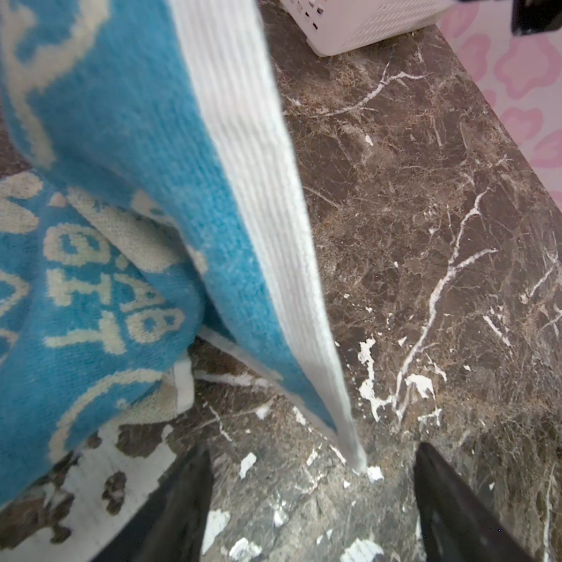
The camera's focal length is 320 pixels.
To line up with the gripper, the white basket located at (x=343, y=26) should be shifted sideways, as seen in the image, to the left.
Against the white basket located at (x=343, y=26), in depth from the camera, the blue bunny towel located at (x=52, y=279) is closer.
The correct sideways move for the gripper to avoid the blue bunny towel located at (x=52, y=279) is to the right.
